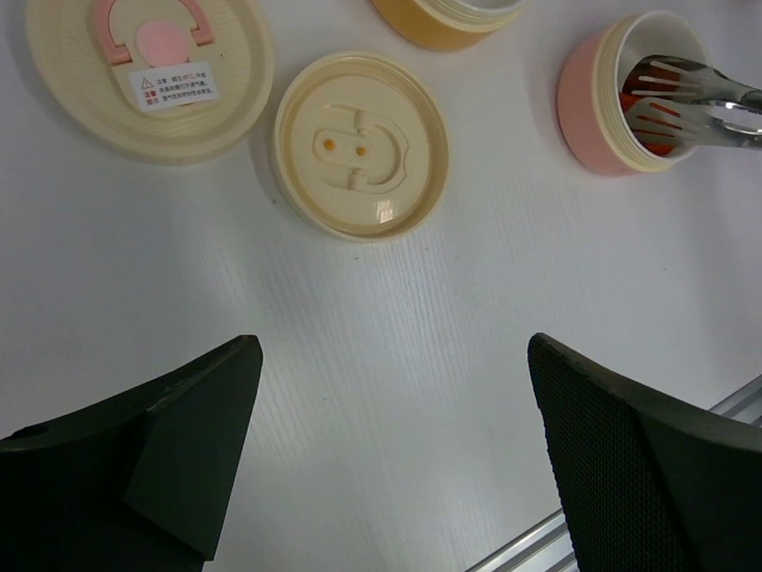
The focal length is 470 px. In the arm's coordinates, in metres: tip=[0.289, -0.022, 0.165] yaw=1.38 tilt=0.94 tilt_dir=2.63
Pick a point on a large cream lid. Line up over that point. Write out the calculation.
Large cream lid: at (91, 44)
Going straight down, the gripper lands at: (297, 318)
Gap right in the image ≈ -0.105 m
Gap up in the image ≈ 0.140 m
Image right, in the arm's axes = (cos(yaw), sin(yaw)) = (cos(1.38), sin(1.38)) = (0.190, 0.982)
Image up, in the arm's axes = (-sin(yaw), cos(yaw)) = (-0.982, 0.190)
Move = gap right · image right + gap up · image up = -0.105 · (0.190, 0.982) + 0.140 · (-0.982, 0.190) = (-0.157, -0.077) m
Target = tip + move = (0.289, -0.022) + (-0.157, -0.077) = (0.132, -0.099) m
Length of the move = √((-0.157)² + (-0.077)²) = 0.175 m
Already lined up (within 0.02 m)? 0.175 ≥ 0.02, so no
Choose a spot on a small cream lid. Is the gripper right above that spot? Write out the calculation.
Small cream lid: at (361, 148)
Going straight down, the gripper lands at: (297, 318)
Gap right in the image ≈ 0.039 m
Gap up in the image ≈ 0.107 m
Image right, in the arm's axes = (cos(yaw), sin(yaw)) = (cos(1.38), sin(1.38)) = (0.190, 0.982)
Image up, in the arm's axes = (-sin(yaw), cos(yaw)) = (-0.982, 0.190)
Move = gap right · image right + gap up · image up = 0.039 · (0.190, 0.982) + 0.107 · (-0.982, 0.190) = (-0.098, 0.059) m
Target = tip + move = (0.289, -0.022) + (-0.098, 0.059) = (0.191, 0.037) m
Length of the move = √((-0.098)² + 0.059²) = 0.114 m
Lined up (within 0.02 m)? 0.114 ≥ 0.02, so no
